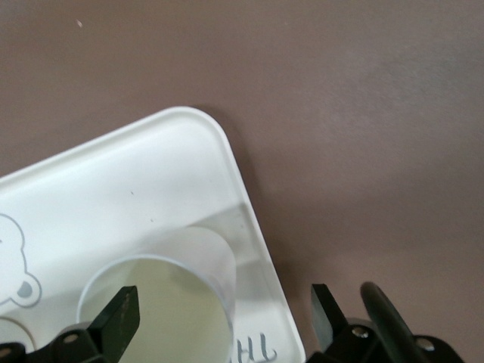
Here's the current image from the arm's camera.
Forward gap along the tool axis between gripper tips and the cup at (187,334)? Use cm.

About 1.5 centimetres.

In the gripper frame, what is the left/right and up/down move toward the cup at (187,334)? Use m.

Move the gripper 0.025 metres to the left and 0.038 metres down.

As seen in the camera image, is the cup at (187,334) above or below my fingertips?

The cup at (187,334) appears below the fingertips in the camera image.

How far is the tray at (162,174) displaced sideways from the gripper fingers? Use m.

0.048 metres to the left or so.

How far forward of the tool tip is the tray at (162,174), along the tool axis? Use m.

I'd say 0.056 metres.

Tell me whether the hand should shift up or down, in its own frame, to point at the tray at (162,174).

The gripper should go up.

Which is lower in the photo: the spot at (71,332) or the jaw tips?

The spot at (71,332) is lower in the photo.

